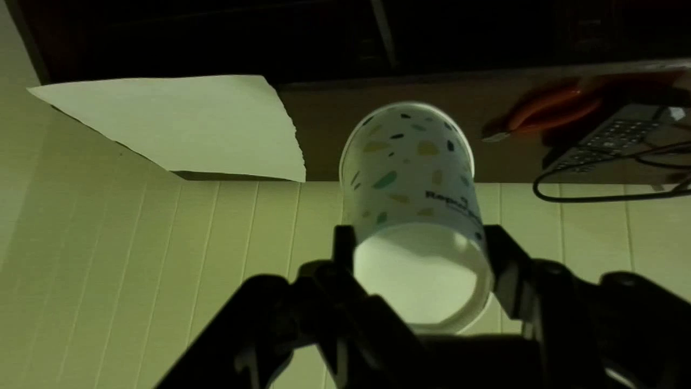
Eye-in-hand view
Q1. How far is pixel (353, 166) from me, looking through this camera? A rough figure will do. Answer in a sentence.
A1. From where the picture was taken, pixel (353, 166) is about 7 inches away.

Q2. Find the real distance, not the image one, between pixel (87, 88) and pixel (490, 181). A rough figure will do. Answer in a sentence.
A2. The real-world distance between pixel (87, 88) and pixel (490, 181) is approximately 20 inches.

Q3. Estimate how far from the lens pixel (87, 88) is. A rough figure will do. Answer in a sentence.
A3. From the look of it, pixel (87, 88) is 15 inches from the camera.

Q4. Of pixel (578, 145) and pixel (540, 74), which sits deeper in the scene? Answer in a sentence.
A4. Between pixel (578, 145) and pixel (540, 74), the object deeper in the scene is pixel (578, 145).

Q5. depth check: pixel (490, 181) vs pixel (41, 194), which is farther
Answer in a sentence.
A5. Between pixel (490, 181) and pixel (41, 194), the greater distance from the camera belongs to pixel (41, 194).

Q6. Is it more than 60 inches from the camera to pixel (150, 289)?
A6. no

